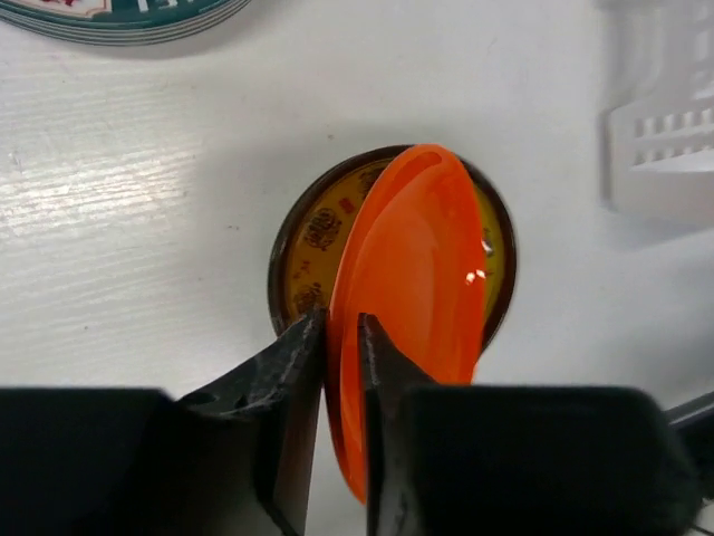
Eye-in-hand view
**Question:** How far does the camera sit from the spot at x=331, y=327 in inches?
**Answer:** 5.8 inches.

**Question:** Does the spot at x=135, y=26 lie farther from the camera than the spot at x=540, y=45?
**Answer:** No.

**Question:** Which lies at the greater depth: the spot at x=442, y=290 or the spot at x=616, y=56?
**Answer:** The spot at x=616, y=56.

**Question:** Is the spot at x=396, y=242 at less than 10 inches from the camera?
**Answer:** Yes.

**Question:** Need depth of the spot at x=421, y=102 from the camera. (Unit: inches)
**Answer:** 10.5 inches.

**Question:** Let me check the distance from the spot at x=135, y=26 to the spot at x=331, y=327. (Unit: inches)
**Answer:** 7.3 inches.

